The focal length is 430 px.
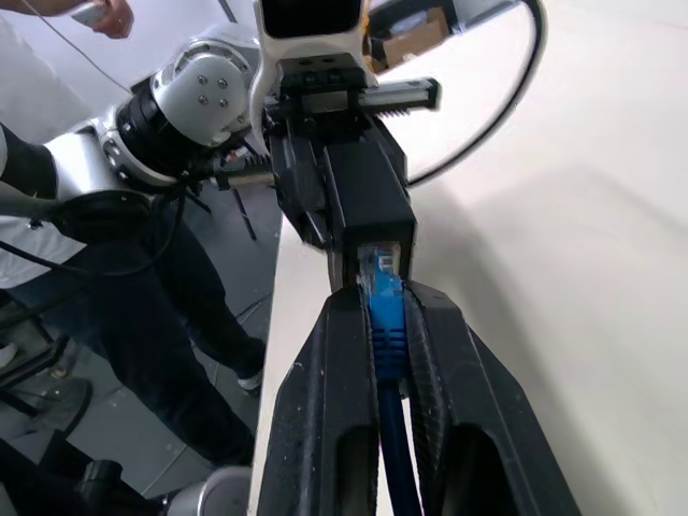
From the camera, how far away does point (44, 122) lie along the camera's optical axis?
2.100ft

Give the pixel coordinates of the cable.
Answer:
(385, 324)

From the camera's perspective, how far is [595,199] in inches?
10.32

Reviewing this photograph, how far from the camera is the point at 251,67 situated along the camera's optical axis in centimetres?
23.6

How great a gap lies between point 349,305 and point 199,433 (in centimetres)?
93.3

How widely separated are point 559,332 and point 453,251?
3.63 inches

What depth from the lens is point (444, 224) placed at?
0.306 m

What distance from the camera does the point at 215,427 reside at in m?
0.899

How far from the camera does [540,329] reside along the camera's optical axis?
0.703 ft

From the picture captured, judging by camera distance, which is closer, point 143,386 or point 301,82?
point 301,82

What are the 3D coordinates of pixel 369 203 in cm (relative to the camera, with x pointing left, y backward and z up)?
(-0.8, -11.1, 1.4)

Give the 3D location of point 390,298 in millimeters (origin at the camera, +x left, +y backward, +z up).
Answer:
(-11, -88, -8)

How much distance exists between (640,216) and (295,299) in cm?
22.6

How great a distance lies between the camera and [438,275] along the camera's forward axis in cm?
27.3

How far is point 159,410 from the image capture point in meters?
0.836

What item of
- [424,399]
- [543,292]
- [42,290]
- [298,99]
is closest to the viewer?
[424,399]

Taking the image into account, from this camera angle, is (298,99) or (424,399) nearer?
(424,399)

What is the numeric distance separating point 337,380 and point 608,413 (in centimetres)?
16.3
